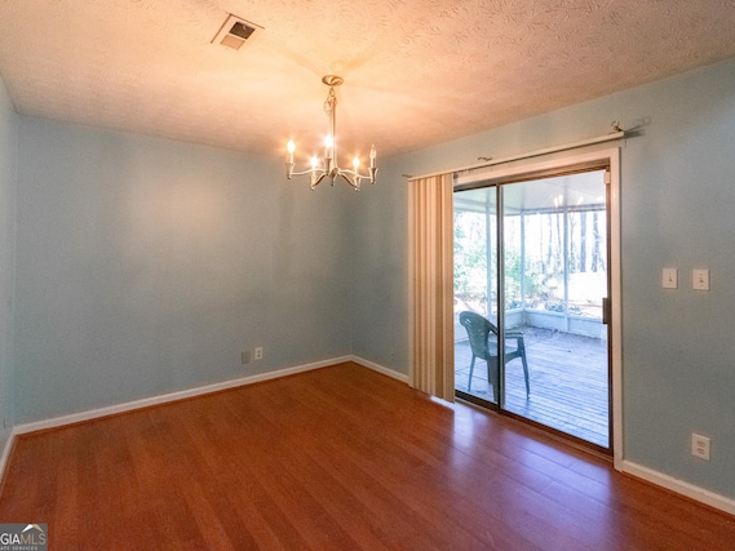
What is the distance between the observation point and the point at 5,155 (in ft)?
8.22

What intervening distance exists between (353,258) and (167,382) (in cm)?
236

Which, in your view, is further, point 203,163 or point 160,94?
point 203,163

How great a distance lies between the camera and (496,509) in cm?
202

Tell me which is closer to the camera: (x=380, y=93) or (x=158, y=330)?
(x=380, y=93)

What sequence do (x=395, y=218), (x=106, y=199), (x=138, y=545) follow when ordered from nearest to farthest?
(x=138, y=545), (x=106, y=199), (x=395, y=218)

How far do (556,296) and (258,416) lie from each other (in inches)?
105

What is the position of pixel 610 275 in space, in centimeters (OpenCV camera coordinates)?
(165, 0, 248)

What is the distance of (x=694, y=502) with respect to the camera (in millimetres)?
2030

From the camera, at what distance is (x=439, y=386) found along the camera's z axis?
11.4ft

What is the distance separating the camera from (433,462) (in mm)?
2470

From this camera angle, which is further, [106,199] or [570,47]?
[106,199]

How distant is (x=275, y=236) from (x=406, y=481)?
2770 millimetres

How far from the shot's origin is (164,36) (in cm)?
183

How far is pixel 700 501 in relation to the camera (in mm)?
2029

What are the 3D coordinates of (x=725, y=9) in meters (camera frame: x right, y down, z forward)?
(1.53, -1.14, 1.55)

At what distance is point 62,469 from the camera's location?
2.45 metres

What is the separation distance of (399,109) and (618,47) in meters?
1.34

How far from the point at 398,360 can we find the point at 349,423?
118 cm

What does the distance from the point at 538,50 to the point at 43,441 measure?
4.13 metres

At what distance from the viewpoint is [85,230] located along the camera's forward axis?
3.11 metres

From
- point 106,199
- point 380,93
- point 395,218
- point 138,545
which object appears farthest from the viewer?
point 395,218

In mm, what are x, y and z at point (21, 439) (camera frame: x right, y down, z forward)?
(-2557, 1215, 2844)
